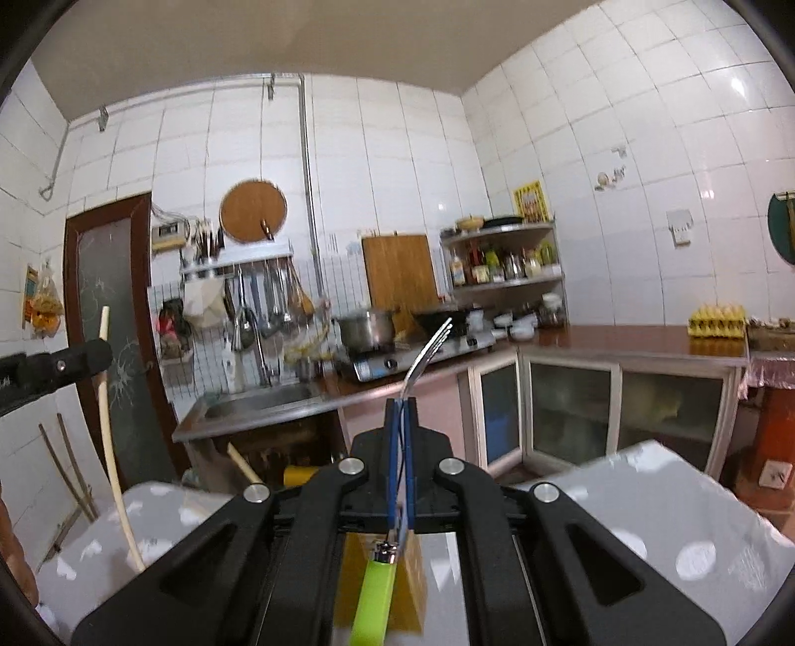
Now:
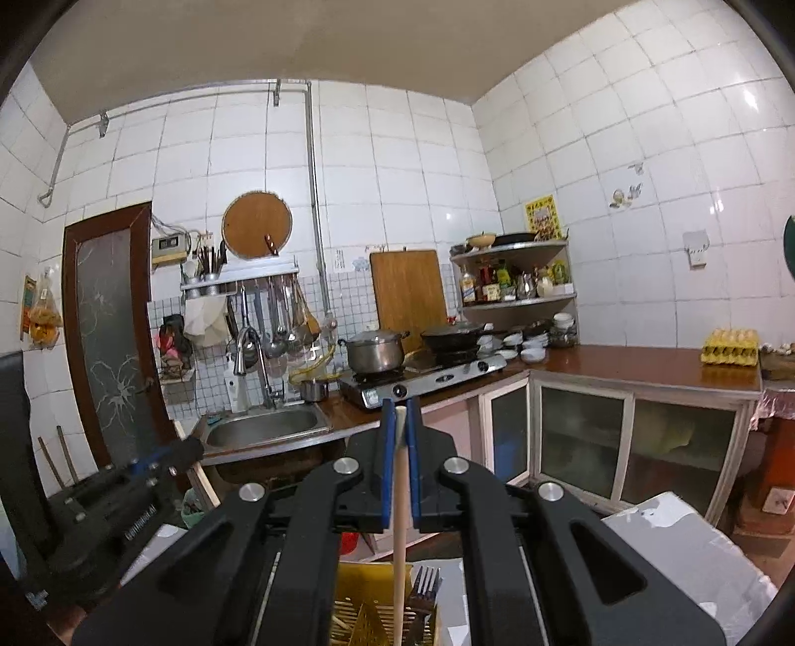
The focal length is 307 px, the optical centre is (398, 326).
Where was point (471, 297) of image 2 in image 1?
[460, 279]
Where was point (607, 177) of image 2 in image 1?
[592, 161]
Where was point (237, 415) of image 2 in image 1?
[234, 394]
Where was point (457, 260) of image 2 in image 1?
[447, 244]
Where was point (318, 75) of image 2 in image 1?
[310, 69]
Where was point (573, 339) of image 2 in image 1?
[562, 318]
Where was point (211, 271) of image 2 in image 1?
[210, 255]
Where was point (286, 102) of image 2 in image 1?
[280, 95]
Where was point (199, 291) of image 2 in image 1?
[198, 275]
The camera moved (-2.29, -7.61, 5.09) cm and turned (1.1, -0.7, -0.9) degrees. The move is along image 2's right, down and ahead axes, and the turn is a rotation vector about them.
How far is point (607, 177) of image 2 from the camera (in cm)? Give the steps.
Match in image 1: (592, 161)
Lens distortion: too large to triangulate
Estimated depth ≈ 126.8 cm
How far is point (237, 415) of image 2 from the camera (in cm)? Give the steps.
Match in image 1: (234, 394)
Lens distortion: too large to triangulate
Estimated depth ≈ 122.1 cm
